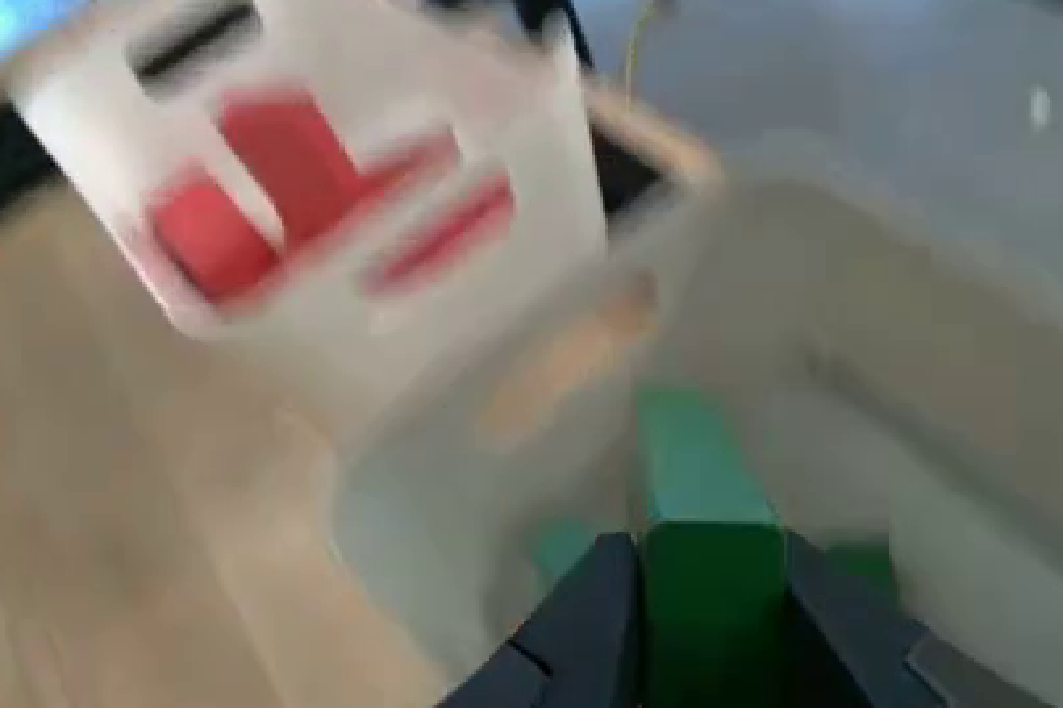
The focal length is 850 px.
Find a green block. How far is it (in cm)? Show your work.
Location: (706, 577)
Edge pixels: (644, 562), (783, 561)
Apparent span = √((783 - 644)² + (562 - 561)²) = 139 px
Real span ≈ 1.4 cm
Distance = focal length · real span / apparent span = 850 · 1.4 / 139 = 8.6 cm
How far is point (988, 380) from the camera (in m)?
0.206
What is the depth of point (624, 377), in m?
0.225
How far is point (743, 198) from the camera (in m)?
0.206
